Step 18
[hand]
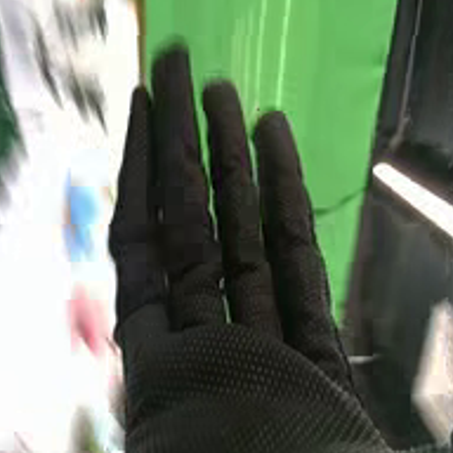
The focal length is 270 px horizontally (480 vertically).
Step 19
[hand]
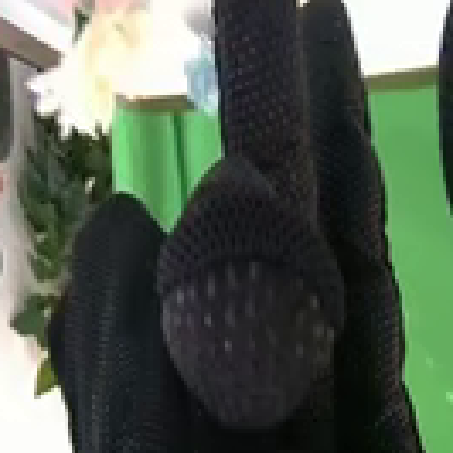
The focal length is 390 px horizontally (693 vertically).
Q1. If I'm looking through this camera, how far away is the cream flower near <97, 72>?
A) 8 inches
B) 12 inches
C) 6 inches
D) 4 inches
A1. A) 8 inches

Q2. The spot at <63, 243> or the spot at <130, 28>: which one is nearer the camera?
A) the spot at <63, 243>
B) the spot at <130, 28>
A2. B) the spot at <130, 28>

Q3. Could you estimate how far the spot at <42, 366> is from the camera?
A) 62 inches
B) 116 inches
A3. B) 116 inches

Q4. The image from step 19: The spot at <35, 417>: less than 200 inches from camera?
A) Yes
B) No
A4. A) Yes

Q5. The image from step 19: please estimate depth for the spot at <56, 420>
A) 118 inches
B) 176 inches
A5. A) 118 inches

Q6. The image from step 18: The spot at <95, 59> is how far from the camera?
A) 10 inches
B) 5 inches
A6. A) 10 inches

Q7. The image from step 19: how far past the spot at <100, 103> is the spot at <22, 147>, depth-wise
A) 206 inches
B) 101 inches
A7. B) 101 inches

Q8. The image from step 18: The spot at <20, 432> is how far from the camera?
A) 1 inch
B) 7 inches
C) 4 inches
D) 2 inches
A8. B) 7 inches

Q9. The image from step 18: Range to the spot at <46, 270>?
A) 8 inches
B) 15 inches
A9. A) 8 inches

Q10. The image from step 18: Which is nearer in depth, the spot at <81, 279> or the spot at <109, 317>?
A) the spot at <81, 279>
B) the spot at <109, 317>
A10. A) the spot at <81, 279>

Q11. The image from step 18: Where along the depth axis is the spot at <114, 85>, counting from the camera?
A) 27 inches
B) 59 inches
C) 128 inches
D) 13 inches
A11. D) 13 inches

